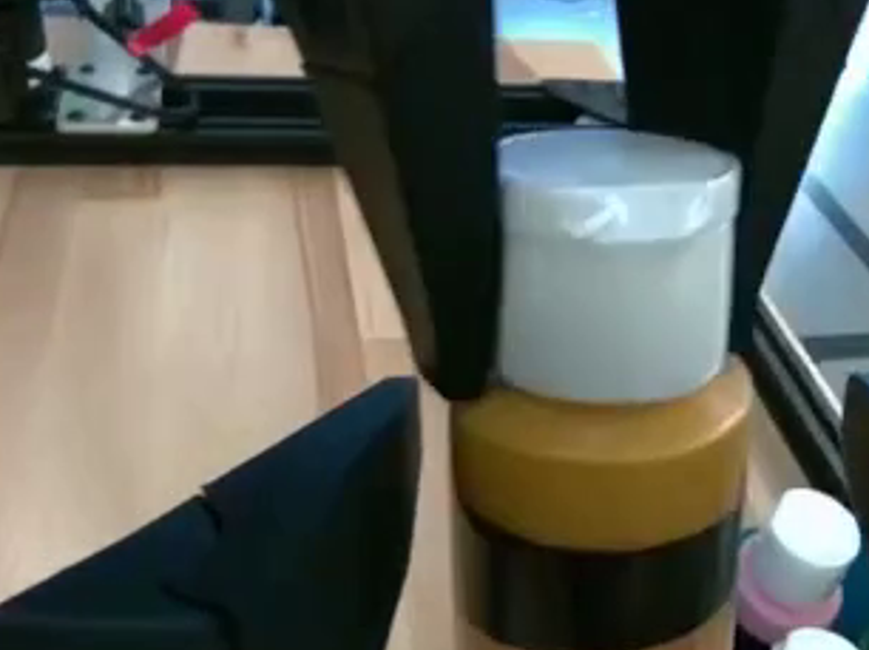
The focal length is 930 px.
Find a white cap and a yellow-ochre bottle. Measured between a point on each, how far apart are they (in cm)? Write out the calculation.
White cap: pixel (807, 543), depth ≈ 25.5 cm
Yellow-ochre bottle: pixel (600, 447), depth ≈ 8.9 cm
Difference in the image plane ≈ 8.7 cm
Depth difference = 25.5 − 8.9 = 16.6 cm
Straight-line distance = √(difference in the image plane² + depth difference²) = √(8.7² + 16.6²) = 18.7 cm
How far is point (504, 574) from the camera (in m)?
0.096
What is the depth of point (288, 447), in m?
0.086
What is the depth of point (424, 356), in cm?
9.5
